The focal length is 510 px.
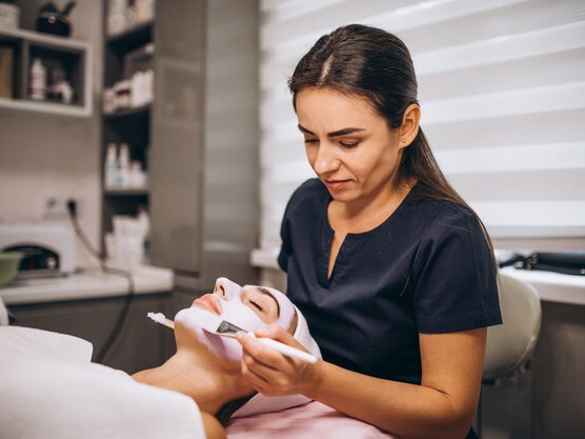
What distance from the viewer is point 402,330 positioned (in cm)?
96

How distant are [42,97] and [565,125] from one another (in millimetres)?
2179

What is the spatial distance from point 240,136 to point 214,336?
1.54 metres

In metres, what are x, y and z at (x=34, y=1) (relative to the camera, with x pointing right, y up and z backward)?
(-1.29, 1.09, -2.56)

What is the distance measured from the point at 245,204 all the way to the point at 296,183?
0.99ft

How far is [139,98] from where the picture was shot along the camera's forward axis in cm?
254

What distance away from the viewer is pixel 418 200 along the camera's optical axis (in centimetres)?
101

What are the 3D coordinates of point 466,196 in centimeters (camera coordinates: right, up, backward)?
(54, 7, -155)

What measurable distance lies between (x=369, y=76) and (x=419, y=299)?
0.41 meters

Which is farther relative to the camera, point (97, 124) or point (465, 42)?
point (97, 124)

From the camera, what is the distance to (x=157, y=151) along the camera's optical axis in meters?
2.40

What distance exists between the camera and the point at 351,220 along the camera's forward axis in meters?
1.10

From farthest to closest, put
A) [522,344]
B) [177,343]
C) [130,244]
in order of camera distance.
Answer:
[130,244] → [522,344] → [177,343]

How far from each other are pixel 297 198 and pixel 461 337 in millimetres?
567

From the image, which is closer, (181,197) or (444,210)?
(444,210)

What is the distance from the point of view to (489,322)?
870 millimetres

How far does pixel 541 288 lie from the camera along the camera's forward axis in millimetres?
1368

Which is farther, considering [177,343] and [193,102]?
[193,102]

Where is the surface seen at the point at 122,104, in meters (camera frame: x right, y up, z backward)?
(-0.87, 0.59, -2.62)

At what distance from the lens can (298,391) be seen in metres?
0.76

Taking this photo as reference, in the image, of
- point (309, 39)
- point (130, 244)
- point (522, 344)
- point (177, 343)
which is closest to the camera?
point (177, 343)

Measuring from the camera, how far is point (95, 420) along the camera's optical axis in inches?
24.9

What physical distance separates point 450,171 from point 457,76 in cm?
30
